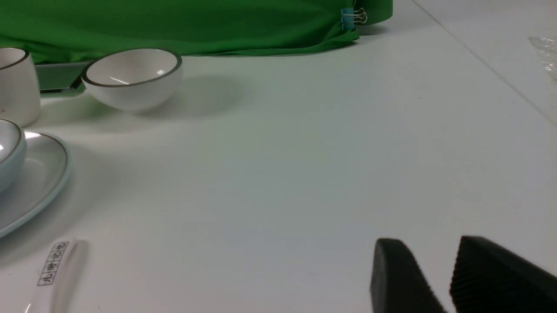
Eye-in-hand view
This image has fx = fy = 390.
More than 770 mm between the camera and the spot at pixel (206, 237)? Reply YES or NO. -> NO
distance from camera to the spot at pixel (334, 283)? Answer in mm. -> 276
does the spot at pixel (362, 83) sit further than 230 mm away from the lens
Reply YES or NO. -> YES
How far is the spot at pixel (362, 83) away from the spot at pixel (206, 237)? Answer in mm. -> 315
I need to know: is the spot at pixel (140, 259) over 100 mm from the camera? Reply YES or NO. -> YES
